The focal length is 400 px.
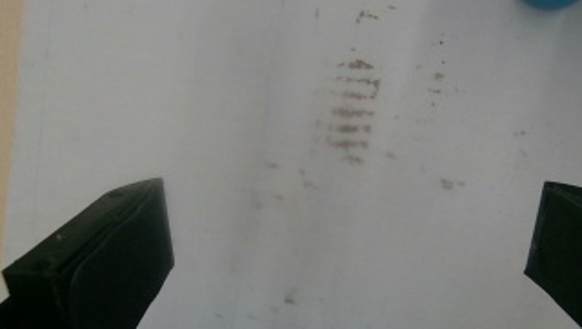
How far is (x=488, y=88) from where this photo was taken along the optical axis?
0.868 ft

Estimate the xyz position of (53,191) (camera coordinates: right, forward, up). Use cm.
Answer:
(-19.0, 32.4, -2.2)

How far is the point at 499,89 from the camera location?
0.263 m

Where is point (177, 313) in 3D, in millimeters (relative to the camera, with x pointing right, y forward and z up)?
(-90, 311, -118)

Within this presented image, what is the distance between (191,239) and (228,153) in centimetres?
7.2

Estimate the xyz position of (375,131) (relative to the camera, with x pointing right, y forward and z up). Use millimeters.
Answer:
(60, 278, 23)

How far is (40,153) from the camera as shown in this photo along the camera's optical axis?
0.324m

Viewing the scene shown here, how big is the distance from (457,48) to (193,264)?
0.815 feet

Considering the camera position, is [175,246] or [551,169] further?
[175,246]

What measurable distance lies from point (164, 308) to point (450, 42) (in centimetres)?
29.0

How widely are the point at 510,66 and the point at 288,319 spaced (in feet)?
0.787

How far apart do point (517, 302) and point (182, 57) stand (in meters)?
0.300

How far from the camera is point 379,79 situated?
0.907ft

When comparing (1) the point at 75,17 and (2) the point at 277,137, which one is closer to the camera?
(2) the point at 277,137

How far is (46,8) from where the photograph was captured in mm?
316

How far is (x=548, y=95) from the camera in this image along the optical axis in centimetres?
25.8

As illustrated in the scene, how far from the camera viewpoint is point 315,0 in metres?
0.281

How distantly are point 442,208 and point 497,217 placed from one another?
38 mm

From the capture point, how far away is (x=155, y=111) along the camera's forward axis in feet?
1.002

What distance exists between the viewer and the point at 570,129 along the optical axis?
0.844 ft
